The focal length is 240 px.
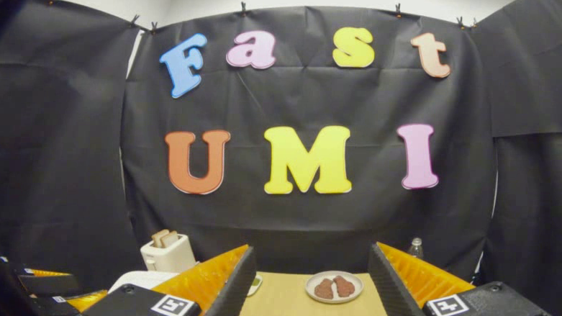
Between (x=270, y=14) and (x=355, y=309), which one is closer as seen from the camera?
(x=355, y=309)

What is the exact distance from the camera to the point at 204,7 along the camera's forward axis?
124.6 cm

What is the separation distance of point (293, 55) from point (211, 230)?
971 millimetres

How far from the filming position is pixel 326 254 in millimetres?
878

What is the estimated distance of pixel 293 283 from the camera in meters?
0.737

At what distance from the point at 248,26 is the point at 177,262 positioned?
1.244 meters

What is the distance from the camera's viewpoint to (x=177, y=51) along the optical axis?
974 mm

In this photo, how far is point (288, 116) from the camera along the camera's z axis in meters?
0.969

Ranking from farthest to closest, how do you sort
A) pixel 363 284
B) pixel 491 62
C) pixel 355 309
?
pixel 491 62
pixel 363 284
pixel 355 309

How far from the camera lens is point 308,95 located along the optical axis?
964 millimetres

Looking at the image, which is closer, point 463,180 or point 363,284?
point 363,284

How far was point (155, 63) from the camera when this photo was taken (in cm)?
96.4

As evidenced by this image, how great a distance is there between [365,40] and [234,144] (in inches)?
33.18

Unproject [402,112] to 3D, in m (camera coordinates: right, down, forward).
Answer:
(0.528, -0.229, 0.898)

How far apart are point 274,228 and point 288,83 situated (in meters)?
0.703

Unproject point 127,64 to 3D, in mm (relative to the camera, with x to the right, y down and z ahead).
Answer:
(-821, -542, 915)

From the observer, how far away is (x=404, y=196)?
33.46 inches

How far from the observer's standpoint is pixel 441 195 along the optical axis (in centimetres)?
82.1

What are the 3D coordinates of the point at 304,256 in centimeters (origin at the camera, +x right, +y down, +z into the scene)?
(8.9, 46.9, 89.0)

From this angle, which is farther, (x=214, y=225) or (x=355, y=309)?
(x=214, y=225)

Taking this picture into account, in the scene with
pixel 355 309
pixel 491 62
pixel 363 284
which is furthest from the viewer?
pixel 491 62

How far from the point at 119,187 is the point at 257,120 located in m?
0.772

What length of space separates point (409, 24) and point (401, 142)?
79.7 centimetres
